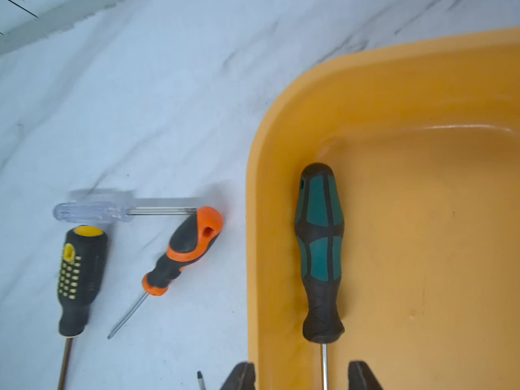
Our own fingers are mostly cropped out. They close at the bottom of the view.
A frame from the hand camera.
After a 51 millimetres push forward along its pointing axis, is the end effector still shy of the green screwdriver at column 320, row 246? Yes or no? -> Yes.
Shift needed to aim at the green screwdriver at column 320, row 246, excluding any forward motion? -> 9 millimetres to the right and 6 millimetres up.
